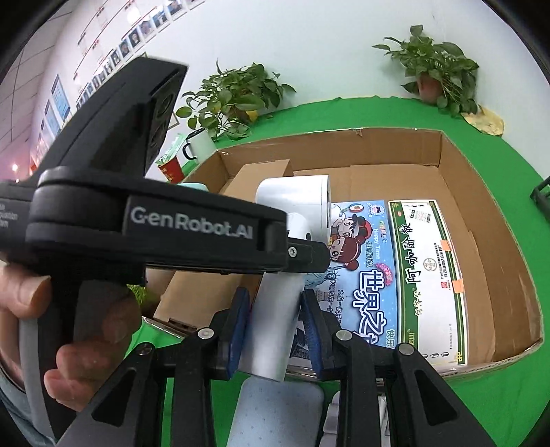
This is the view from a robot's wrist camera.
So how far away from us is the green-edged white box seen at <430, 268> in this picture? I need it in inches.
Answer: Roughly 5.8 in.
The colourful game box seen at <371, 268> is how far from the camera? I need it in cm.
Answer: Roughly 16.9 cm.
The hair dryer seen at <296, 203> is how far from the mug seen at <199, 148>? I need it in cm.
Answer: About 64.0 cm.
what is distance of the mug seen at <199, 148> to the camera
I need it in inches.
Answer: I'd say 25.4 in.
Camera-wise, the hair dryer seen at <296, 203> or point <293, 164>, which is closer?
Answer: The nearer one is the hair dryer seen at <296, 203>.
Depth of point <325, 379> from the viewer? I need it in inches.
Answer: Somewhere near 2.5 in.
